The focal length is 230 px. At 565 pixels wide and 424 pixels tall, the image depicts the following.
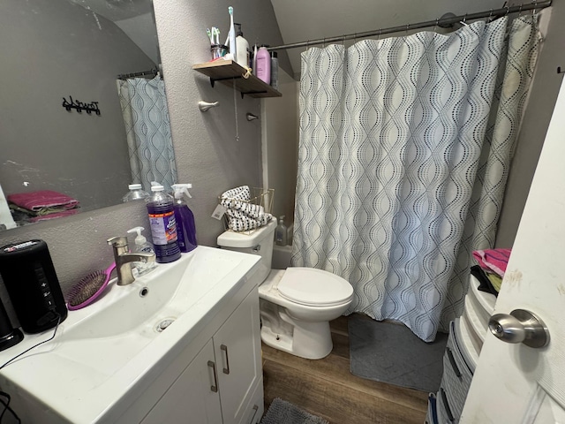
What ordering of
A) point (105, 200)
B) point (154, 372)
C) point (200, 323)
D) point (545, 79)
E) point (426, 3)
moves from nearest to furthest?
point (154, 372)
point (200, 323)
point (105, 200)
point (545, 79)
point (426, 3)

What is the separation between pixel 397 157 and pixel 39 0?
1476mm

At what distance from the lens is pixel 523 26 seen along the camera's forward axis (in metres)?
1.04

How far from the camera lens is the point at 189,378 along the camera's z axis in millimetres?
559

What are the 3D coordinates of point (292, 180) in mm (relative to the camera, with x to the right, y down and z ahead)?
(102, -315, 2291)

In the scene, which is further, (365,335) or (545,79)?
(365,335)

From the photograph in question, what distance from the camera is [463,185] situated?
124 centimetres

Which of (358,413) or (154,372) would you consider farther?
(358,413)

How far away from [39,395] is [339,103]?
1.58 metres

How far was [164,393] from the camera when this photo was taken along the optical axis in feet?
1.59

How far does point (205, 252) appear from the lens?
0.93m

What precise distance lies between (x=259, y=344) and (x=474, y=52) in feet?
5.59

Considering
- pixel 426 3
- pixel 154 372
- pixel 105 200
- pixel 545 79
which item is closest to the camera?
pixel 154 372

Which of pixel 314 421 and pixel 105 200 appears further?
pixel 314 421

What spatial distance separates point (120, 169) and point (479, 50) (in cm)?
168

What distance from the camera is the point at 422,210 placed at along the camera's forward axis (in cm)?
136

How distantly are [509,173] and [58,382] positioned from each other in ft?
6.11

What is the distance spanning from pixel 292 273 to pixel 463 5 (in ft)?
6.31

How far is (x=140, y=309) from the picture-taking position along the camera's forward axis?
2.28 ft

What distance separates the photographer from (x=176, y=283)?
82 centimetres

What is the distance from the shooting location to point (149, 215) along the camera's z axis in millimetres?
803

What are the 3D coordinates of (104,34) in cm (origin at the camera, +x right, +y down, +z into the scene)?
(-53, -53, 68)

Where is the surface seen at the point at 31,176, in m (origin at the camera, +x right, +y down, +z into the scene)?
(-0.60, -0.09, 0.54)
